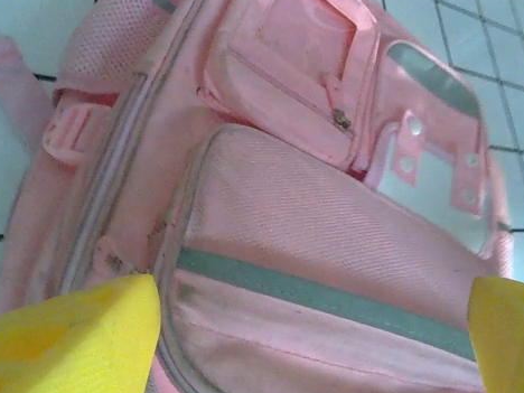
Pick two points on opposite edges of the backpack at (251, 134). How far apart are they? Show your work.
Real span ≈ 35.1 cm
Edges: (22, 134), (486, 134)
Span in the image = 486 − 22 = 464 px
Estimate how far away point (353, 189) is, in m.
0.259
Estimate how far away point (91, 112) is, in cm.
22.6
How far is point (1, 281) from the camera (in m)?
0.226
